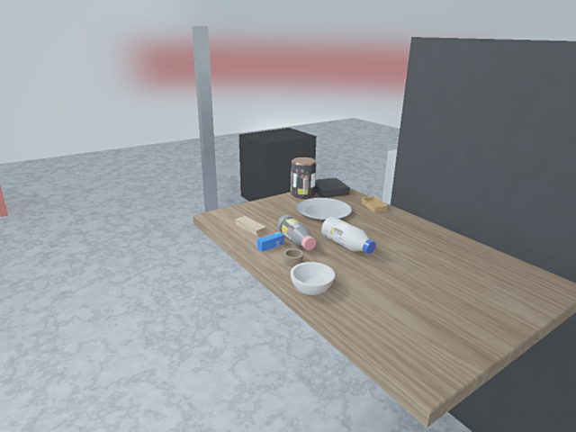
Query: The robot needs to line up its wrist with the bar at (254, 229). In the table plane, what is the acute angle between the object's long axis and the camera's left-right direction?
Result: 47°
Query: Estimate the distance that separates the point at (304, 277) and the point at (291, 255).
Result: 8.7 centimeters
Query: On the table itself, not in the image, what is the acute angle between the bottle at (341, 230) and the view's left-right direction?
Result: 52°
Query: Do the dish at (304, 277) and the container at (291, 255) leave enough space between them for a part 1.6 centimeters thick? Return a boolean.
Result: true
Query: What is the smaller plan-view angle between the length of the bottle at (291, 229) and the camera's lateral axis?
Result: 62°
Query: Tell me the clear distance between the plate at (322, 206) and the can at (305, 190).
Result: 2.9 centimeters
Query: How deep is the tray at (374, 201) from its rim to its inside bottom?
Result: 1.2 centimeters
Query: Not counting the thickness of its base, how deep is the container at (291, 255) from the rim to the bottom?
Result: 2.0 centimeters
